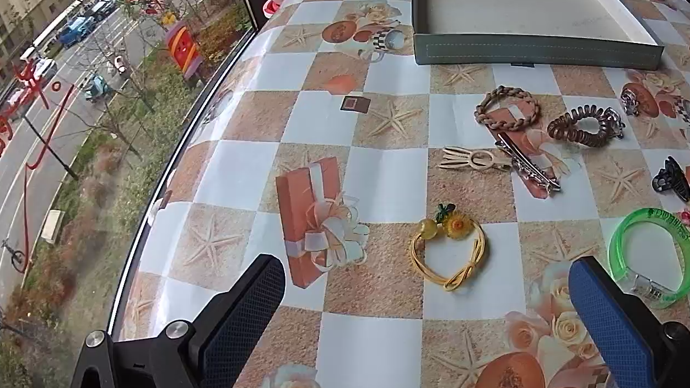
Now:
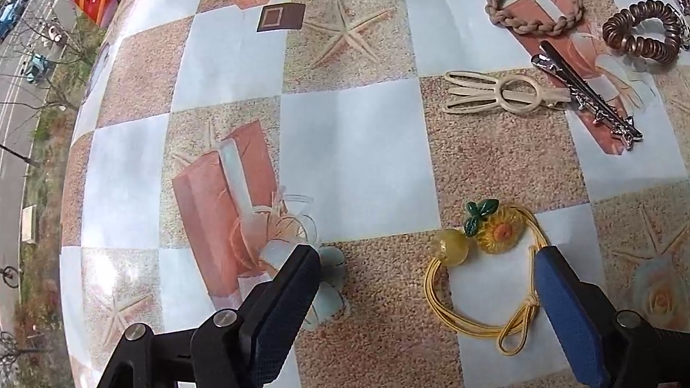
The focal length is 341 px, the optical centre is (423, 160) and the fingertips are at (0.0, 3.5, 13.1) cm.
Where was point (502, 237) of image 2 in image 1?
[457, 227]
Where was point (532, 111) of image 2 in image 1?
[488, 170]
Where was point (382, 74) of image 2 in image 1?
[408, 144]
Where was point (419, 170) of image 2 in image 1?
[418, 194]
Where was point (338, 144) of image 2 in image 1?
[378, 176]
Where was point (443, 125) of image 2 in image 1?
[436, 173]
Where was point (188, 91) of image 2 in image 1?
[293, 133]
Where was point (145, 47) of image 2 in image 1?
[263, 101]
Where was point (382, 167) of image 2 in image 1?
[398, 190]
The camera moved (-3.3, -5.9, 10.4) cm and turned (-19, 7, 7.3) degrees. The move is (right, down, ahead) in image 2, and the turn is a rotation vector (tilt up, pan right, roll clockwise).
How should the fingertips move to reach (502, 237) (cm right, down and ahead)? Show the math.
In image 1: (457, 227)
Lens distortion: small
Corrected for the turn = (457, 227) rotated by (19, -7, -7.3) degrees = (416, 111)
Parallax in y = 111 - 237 = -126 px
Pixels from centre = 111 - 160 = -49 px
Depth = (focal length × move down - pixels from centre × move ahead) / parallax = (341 × (-5.9) - (-49) × 10.4) / (-126) = (-2011.9 - (-509.6)) / (-126) = -1502.3 / (-126) = 11.9 cm
Right of the camera ≈ 2.9 cm
Down from the camera ≈ 2.8 cm
Offset = (right, down, depth) - fingertips = (2.9, 2.8, 11.9) - (0.0, 3.5, 13.1) = (2.9, -0.7, -1.2) cm
Is that point where the fingertips would close? maybe
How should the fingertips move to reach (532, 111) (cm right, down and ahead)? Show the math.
In image 1: (488, 170)
Lens distortion: small
Corrected for the turn = (488, 170) rotated by (19, -7, -7.3) degrees = (441, 48)
Parallax in x = 441 - 532 = -91 px
Pixels from centre = 441 - 423 = 18 px
Depth = (focal length × move right - pixels from centre × move ahead) / parallax = (341 × (-3.3) - 18 × 10.4) / (-91) = (-1125.3 - 187.2) / (-91) = -1312.5 / (-91) = 14.4 cm
Right of the camera ≈ 4.9 cm
Down from the camera ≈ -2.2 cm
Offset = (right, down, depth) - fingertips = (4.9, -2.2, 14.4) - (0.0, 3.5, 13.1) = (4.9, -5.7, 1.3) cm
Is that point where the fingertips would close? no
